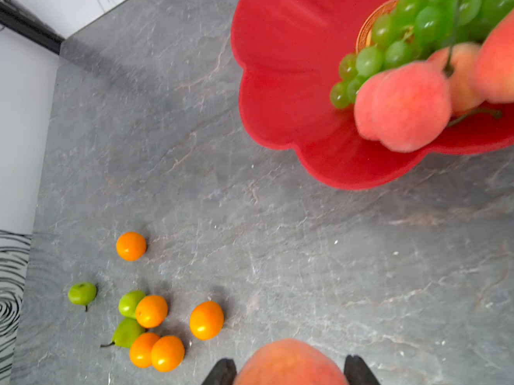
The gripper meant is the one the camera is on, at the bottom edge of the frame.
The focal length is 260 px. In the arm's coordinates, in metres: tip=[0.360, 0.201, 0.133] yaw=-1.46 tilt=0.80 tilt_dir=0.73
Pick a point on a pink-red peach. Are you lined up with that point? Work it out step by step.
Pink-red peach: at (412, 107)
Going straight down, the gripper lands at: (285, 370)
Error right in the image ≈ 0.045 m
Error up in the image ≈ 0.113 m
Image right, in the arm's axes = (cos(yaw), sin(yaw)) = (cos(-1.46), sin(-1.46)) = (0.111, -0.994)
Image up, in the arm's axes = (-sin(yaw), cos(yaw)) = (0.994, 0.111)
Move = error right × image right + error up × image up = 0.045 × (0.111, -0.994) + 0.113 × (0.994, 0.111) = (0.117, -0.032) m
Target = tip + move = (0.360, 0.201) + (0.117, -0.032) = (0.477, 0.169) m
Length of the move = √(0.117² + (-0.032)²) = 0.121 m
Lined up (within 0.02 m)? 0.121 ≥ 0.02, so no
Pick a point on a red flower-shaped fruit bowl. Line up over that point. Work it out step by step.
Red flower-shaped fruit bowl: at (295, 29)
Going straight down, the gripper lands at: (285, 370)
Error right in the image ≈ -0.048 m (measured in the arm's xy plane; from this camera angle, the point appears right of the landing spot)
Error up in the image ≈ 0.236 m
Image right, in the arm's axes = (cos(yaw), sin(yaw)) = (cos(-1.46), sin(-1.46)) = (0.111, -0.994)
Image up, in the arm's axes = (-sin(yaw), cos(yaw)) = (0.994, 0.111)
Move = error right × image right + error up × image up = -0.048 × (0.111, -0.994) + 0.236 × (0.994, 0.111) = (0.229, 0.074) m
Target = tip + move = (0.360, 0.201) + (0.229, 0.074) = (0.589, 0.275) m
Length of the move = √(0.229² + 0.074²) = 0.241 m
Lined up before moving (within 0.02 m)? 0.241 ≥ 0.02, so no
